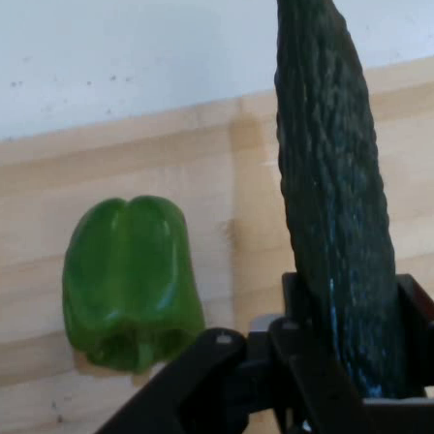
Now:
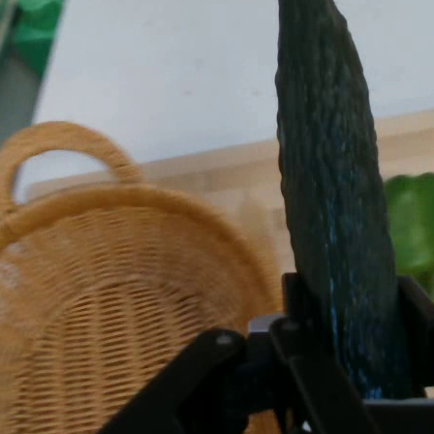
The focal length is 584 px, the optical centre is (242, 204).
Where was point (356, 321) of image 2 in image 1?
moved
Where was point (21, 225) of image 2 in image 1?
out of view
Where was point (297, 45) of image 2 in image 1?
moved
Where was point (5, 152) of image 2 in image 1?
out of view
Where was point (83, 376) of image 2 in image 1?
out of view
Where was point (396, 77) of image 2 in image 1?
[151, 70]
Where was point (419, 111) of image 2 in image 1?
[165, 114]
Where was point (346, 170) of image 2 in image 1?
moved
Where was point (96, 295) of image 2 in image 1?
out of view
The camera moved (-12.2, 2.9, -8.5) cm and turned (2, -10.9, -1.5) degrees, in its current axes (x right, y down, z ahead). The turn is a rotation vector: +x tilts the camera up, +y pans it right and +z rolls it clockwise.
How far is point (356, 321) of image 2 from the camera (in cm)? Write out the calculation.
Same point in image 1: it moved, so can't triangulate
Estimated depth ≈ 15.2 cm
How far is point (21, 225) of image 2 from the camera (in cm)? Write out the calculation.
Same point in image 1: out of view, so can't triangulate
Estimated depth ≈ 41.4 cm
